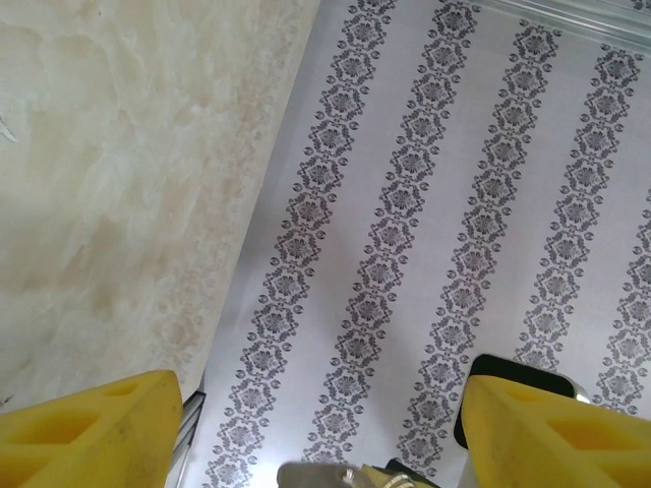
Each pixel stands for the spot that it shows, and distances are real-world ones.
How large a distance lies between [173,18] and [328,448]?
0.593 meters

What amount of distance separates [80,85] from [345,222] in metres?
0.489

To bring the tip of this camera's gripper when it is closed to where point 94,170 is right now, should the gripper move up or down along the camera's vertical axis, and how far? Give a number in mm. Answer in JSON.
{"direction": "up", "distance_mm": 68}

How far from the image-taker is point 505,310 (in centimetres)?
61.6

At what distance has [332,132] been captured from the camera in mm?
624

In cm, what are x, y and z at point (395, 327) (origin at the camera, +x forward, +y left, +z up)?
(61.4, -11.7, -12.3)

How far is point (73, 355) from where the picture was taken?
200 millimetres

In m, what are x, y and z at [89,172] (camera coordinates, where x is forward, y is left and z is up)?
(0.168, 0.097, 0.032)

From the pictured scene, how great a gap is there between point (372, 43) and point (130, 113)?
54.5cm

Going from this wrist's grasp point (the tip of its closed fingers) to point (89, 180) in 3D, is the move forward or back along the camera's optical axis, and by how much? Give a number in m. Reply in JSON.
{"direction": "forward", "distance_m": 0.076}

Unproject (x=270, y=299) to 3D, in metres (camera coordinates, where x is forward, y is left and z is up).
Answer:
(0.612, 0.074, -0.079)

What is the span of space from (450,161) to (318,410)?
43.5 cm

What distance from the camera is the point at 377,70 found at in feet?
2.066

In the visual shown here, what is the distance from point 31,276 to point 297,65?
0.485 m

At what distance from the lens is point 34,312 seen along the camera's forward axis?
6.30 inches

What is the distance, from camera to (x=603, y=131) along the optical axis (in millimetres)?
625

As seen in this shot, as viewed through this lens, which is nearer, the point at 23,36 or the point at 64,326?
the point at 23,36

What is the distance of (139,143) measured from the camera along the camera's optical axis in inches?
7.97

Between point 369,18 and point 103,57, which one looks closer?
point 103,57

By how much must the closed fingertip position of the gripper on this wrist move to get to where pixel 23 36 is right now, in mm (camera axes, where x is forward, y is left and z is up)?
(25, 89, 97)

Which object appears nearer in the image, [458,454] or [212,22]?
[212,22]

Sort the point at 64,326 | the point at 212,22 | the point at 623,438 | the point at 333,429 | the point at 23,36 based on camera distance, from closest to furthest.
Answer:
the point at 623,438
the point at 23,36
the point at 64,326
the point at 212,22
the point at 333,429

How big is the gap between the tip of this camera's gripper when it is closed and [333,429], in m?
0.569

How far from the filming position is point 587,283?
61.7 cm

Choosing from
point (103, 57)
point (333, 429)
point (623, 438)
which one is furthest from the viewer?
point (333, 429)

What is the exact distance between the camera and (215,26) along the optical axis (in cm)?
24.8

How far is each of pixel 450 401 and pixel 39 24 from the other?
643 mm
